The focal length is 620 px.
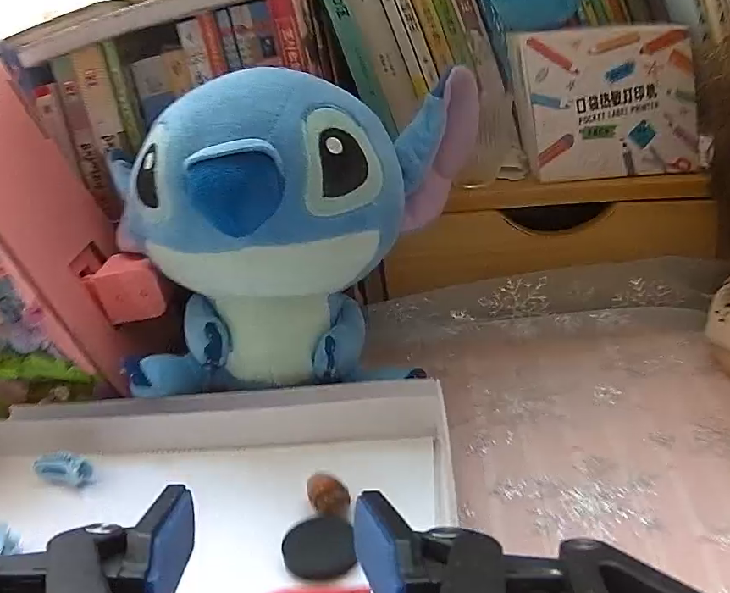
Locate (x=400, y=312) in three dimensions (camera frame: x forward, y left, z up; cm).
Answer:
(40.1, -2.2, -1.0)

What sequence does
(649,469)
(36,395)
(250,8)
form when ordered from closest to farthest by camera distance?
(649,469)
(36,395)
(250,8)

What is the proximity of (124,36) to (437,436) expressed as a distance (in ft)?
1.114

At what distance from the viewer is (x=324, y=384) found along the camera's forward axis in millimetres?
327

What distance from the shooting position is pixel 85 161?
41.3 centimetres

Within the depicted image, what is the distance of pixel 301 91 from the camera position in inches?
11.84

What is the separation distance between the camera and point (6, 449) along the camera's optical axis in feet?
1.104

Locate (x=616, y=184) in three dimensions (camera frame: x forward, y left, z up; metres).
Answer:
(0.386, -0.165, 0.074)

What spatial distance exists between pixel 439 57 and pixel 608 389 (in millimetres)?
252

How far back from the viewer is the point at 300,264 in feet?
1.002

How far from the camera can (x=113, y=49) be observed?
0.401 metres

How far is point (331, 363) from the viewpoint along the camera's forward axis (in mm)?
322

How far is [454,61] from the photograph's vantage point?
426mm

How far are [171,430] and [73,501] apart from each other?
6.7 cm

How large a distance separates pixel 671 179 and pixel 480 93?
145 millimetres

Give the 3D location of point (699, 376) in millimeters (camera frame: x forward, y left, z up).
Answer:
(327, -196, -42)

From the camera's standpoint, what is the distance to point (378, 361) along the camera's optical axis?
382mm

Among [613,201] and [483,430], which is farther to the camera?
[613,201]

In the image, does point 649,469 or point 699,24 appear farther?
point 699,24

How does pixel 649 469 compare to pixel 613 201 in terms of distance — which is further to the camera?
pixel 613 201

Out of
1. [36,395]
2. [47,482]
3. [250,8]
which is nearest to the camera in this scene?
[47,482]

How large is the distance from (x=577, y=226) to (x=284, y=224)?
0.691ft

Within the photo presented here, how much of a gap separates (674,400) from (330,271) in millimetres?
199
